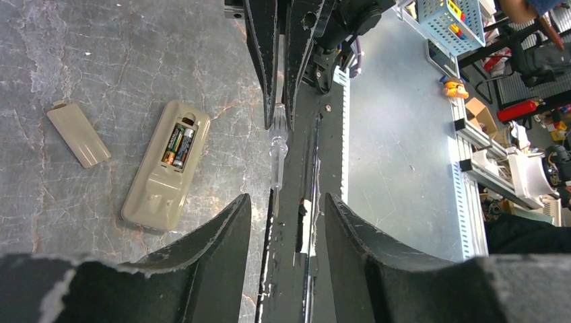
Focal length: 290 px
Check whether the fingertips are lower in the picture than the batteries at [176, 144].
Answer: Yes.
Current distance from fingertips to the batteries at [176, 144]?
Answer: Something like 7 inches.
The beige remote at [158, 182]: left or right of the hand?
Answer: I'd say left.
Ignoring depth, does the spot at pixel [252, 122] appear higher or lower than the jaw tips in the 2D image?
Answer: In the 2D image, the spot at pixel [252, 122] appears higher than the jaw tips.
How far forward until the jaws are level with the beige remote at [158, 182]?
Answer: Roughly 3 inches.
